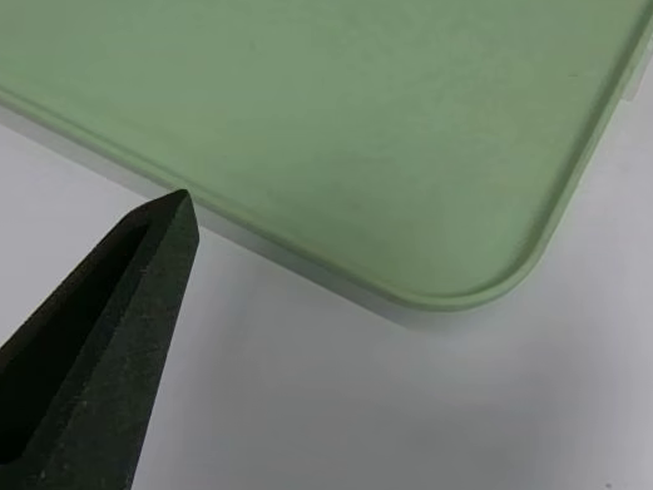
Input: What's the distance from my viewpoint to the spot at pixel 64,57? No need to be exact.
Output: Roughly 0.30 m.
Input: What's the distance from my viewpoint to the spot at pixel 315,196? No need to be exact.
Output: Roughly 0.27 m.
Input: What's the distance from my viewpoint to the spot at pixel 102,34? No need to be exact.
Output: Roughly 0.31 m.
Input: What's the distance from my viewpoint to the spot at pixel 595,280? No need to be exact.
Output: Roughly 0.25 m.
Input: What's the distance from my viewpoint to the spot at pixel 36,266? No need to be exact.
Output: Roughly 0.27 m.
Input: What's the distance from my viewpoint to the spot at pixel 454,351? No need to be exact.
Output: Roughly 0.25 m.
